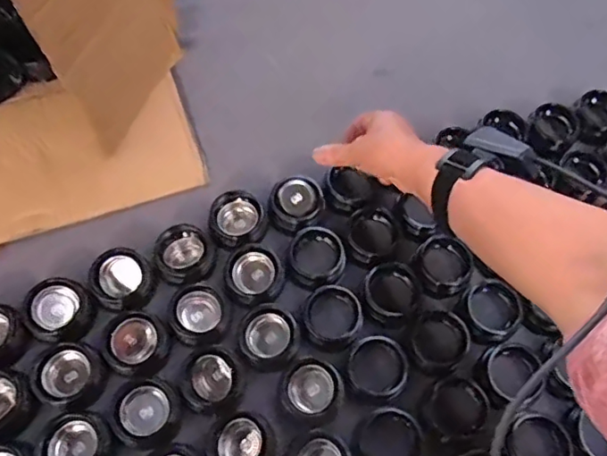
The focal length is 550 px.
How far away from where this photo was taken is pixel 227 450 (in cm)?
53.1

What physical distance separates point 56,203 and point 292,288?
0.947ft

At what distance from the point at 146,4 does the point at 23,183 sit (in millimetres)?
255

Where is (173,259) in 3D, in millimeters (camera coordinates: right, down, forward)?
(-146, 36, 620)

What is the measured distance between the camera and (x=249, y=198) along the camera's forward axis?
2.115 ft

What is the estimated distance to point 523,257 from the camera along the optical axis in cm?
40.1

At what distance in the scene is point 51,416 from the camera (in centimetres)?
56.9

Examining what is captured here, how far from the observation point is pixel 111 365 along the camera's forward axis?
1.826 ft

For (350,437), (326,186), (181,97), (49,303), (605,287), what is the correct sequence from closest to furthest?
1. (605,287)
2. (350,437)
3. (49,303)
4. (326,186)
5. (181,97)

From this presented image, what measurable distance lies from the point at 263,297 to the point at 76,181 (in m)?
0.262

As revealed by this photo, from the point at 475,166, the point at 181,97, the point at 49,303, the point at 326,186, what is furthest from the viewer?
the point at 181,97

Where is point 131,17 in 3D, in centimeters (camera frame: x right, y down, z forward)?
(-19.5, -23.9, 62.6)

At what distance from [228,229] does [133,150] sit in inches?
6.17

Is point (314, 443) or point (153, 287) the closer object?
point (314, 443)

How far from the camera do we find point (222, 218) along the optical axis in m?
0.632

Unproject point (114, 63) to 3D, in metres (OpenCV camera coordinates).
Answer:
(-0.209, -0.181, 0.609)

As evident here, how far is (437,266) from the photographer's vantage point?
63.2 centimetres

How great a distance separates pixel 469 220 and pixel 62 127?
49.5cm

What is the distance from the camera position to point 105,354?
556 millimetres

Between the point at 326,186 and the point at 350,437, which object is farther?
the point at 326,186

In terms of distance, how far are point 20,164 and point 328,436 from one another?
46.8 centimetres

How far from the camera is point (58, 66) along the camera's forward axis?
1.720 feet

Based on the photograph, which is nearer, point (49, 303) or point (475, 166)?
point (475, 166)
